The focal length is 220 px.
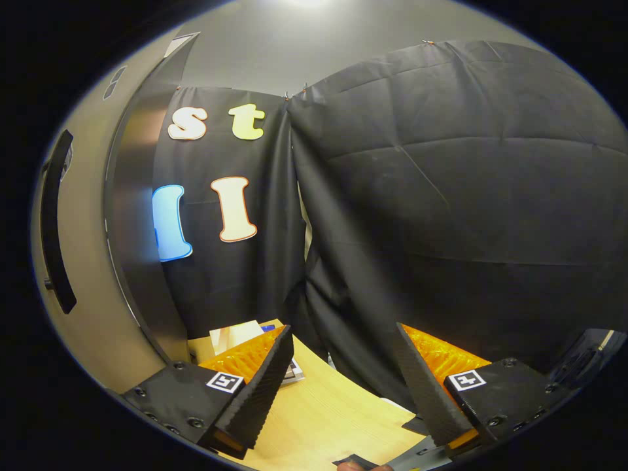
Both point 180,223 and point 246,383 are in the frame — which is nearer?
point 246,383

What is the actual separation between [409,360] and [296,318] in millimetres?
1012

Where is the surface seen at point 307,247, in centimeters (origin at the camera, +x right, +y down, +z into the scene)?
(-3.6, 7.1, 107.2)

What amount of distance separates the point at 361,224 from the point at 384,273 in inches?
8.49

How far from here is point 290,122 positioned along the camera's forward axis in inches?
41.11

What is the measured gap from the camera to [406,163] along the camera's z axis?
546mm

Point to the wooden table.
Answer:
(328, 418)

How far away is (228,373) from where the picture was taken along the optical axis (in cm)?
7.8

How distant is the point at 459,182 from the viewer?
1.414 feet

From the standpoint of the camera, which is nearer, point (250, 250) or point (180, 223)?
point (180, 223)

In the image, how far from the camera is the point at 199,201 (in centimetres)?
76.5

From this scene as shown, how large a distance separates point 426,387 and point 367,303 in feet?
2.315

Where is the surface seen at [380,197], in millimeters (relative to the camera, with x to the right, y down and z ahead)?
(211, -139, 636)

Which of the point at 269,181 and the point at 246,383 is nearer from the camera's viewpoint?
the point at 246,383

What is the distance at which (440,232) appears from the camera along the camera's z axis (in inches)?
19.52

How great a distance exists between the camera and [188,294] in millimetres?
695

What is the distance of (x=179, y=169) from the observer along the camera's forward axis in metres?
0.703

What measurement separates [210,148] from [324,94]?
61.5 centimetres
